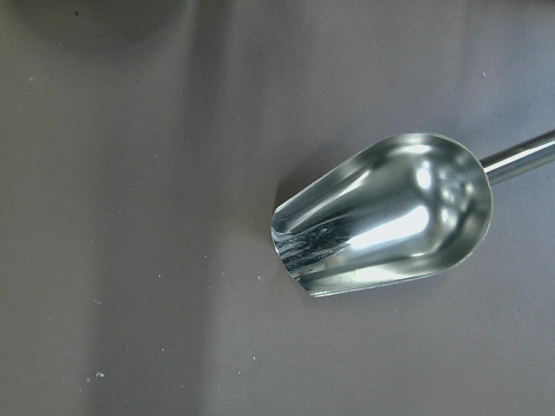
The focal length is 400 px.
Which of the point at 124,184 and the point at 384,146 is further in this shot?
the point at 124,184

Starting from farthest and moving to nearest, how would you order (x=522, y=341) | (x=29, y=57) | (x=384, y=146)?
(x=522, y=341)
(x=29, y=57)
(x=384, y=146)

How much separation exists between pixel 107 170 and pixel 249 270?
5.05 inches

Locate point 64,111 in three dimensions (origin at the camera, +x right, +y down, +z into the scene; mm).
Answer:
(-156, -70, 292)

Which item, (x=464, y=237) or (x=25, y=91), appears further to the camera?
(x=25, y=91)

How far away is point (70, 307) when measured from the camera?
0.994 ft

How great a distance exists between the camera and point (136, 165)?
0.30 meters

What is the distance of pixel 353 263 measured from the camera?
285 mm

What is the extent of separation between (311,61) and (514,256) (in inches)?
8.34

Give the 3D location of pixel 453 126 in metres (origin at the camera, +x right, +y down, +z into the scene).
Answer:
(0.129, -0.060, 0.297)

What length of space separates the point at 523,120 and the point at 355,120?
0.409 feet

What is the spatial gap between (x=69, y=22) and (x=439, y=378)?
0.38 meters

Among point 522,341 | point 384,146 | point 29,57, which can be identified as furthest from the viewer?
point 522,341

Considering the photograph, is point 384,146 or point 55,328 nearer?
point 384,146

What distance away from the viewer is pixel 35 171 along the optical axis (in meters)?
0.29

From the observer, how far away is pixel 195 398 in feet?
1.02

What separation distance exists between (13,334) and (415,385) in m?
0.31

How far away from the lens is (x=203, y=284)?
0.994ft

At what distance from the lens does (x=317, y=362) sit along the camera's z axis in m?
0.31

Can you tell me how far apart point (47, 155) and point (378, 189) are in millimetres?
240

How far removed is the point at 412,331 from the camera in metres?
0.31

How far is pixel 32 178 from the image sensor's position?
11.63 inches

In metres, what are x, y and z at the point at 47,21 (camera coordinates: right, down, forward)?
(-0.167, -0.134, 0.287)
